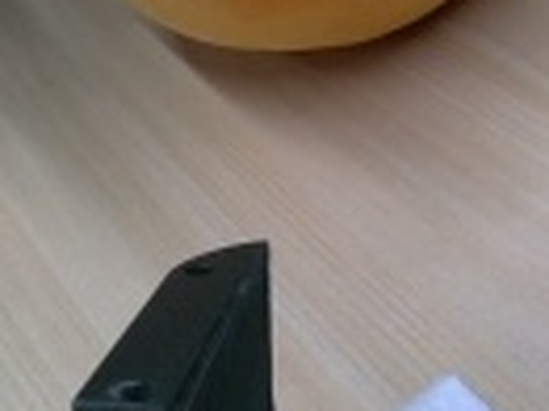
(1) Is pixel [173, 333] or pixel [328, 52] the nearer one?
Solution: Pixel [173, 333].
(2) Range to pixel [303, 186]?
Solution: 22.0 centimetres.
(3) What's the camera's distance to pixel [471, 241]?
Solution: 19.3 centimetres.
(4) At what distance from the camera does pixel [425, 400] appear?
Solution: 16.5 centimetres.
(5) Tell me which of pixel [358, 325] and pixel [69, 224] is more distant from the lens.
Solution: Pixel [69, 224].
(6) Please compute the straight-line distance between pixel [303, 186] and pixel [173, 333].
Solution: 13.8 centimetres.
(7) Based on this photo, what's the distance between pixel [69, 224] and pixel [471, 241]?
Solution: 10.2 centimetres.
